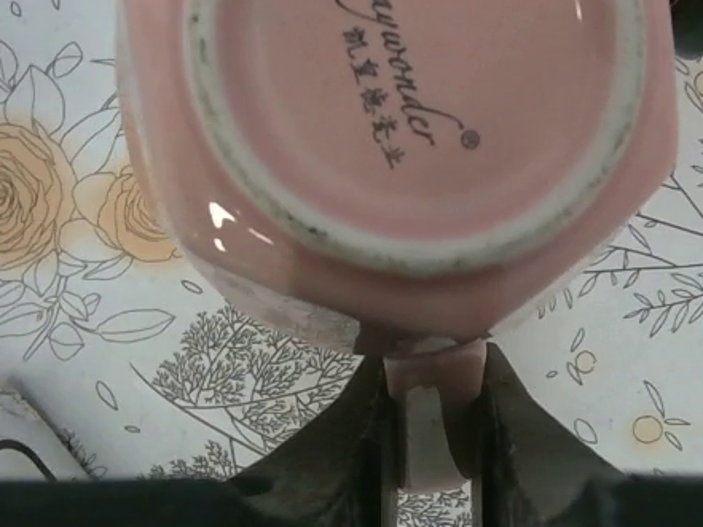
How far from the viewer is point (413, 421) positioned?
112 millimetres

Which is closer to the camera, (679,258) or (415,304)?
(415,304)

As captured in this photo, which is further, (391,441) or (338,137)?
(391,441)

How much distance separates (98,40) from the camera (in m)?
0.189

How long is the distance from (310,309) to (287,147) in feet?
0.061

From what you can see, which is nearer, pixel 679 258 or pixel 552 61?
pixel 552 61

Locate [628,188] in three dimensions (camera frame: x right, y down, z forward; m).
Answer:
(0.035, -0.009, 0.082)

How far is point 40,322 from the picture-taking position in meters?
0.194

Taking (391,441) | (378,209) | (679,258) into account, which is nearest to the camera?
(378,209)

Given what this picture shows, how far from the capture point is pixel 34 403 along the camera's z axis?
195 millimetres

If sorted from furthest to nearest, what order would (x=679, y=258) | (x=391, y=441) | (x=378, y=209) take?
(x=679, y=258), (x=391, y=441), (x=378, y=209)

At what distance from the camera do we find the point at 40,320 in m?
0.194

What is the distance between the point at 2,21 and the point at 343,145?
0.152 metres

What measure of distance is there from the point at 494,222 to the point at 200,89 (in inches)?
1.37

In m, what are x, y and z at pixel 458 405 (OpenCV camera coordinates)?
(0.018, 0.023, 0.111)

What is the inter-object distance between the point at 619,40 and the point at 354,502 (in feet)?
0.199

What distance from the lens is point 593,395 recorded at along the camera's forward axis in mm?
184

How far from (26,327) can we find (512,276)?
0.156m

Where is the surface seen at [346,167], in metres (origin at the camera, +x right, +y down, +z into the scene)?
(0.000, -0.010, 0.077)

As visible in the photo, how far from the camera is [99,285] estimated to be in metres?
0.192

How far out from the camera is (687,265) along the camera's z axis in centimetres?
18.0

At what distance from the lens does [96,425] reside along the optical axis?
0.194 m
